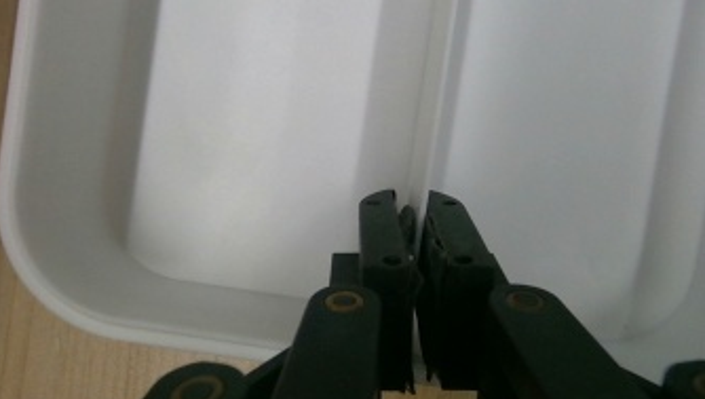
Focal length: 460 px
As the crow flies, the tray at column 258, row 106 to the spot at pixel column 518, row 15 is three inches.
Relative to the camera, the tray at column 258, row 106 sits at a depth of five inches.
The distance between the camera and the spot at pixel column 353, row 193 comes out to four inches.
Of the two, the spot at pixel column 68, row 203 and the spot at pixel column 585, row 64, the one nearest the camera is the spot at pixel column 68, row 203.
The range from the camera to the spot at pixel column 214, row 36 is five inches.
